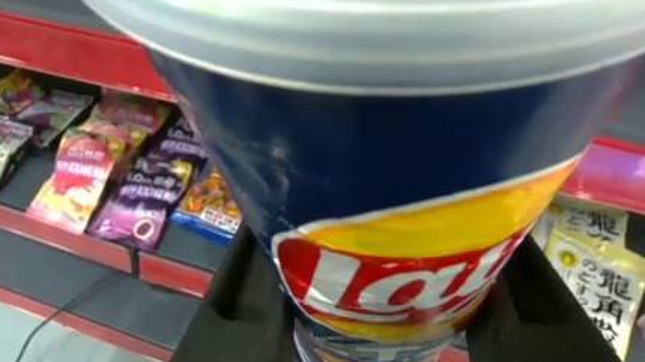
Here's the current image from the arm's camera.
distance camera to the surface at (0, 32): 394 mm
lens-to-surface at (56, 11) distance: 378 mm
the surface at (128, 194) z-depth: 773 mm
estimated depth of the surface at (608, 284): 635 mm
the surface at (65, 6) camera depth: 383 mm
closer to camera (the surface at (127, 356) vs the surface at (618, 323)): the surface at (618, 323)
